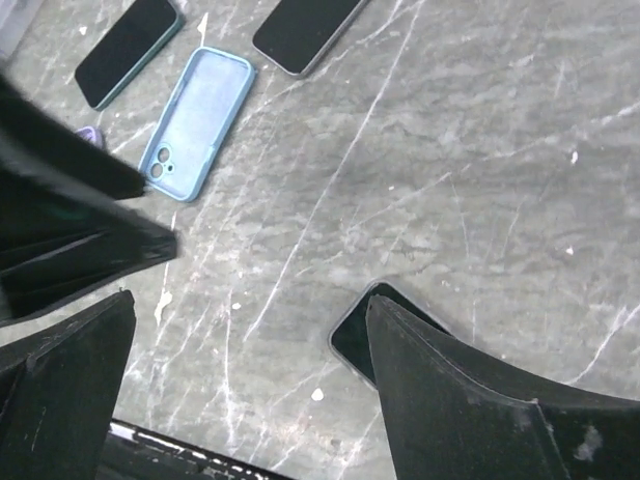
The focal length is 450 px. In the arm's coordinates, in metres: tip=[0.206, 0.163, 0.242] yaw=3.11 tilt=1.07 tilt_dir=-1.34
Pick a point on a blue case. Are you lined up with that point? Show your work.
Blue case: at (213, 87)
Where the gripper would land if lowered vertically: (384, 307)
Gap right in the picture ~ -0.162 m
Gap up in the picture ~ 0.221 m
Picture right, in the arm's axes = (cos(yaw), sin(yaw)) = (cos(3.11), sin(3.11)) = (-1.000, 0.032)
Picture up, in the arm's axes = (-sin(yaw), cos(yaw)) = (-0.032, -1.000)
Move = gap right * picture right + gap up * picture up = -0.162 * (-1.000, 0.032) + 0.221 * (-0.032, -1.000) = (0.155, -0.226) m
New position = tip + move = (0.206, 0.163) + (0.155, -0.226) = (0.361, -0.063) m
Length of the move = sqrt(0.155**2 + (-0.226)**2) = 0.274 m
Lined up (within 0.02 m)? 0.274 >= 0.02, so no
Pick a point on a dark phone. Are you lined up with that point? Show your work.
Dark phone: at (350, 344)
Where the gripper would land if lowered vertically: (384, 307)
Gap right in the picture ~ -0.026 m
Gap up in the picture ~ -0.030 m
Picture right, in the arm's axes = (cos(yaw), sin(yaw)) = (cos(3.11), sin(3.11)) = (-1.000, 0.032)
Picture up, in the arm's axes = (-sin(yaw), cos(yaw)) = (-0.032, -1.000)
Move = gap right * picture right + gap up * picture up = -0.026 * (-1.000, 0.032) + (-0.030) * (-0.032, -1.000) = (0.027, 0.029) m
New position = tip + move = (0.206, 0.163) + (0.027, 0.029) = (0.233, 0.192) m
Length of the move = sqrt(0.027**2 + 0.029**2) = 0.040 m
Lined up (within 0.02 m)? 0.040 >= 0.02, so no
